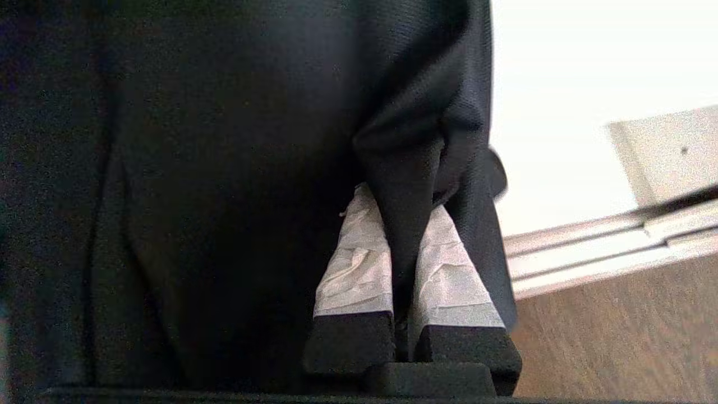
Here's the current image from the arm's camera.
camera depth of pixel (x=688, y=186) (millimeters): 606
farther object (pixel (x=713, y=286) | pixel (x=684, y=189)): pixel (x=713, y=286)
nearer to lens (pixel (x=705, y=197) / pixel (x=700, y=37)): pixel (x=700, y=37)
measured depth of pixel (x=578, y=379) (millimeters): 634
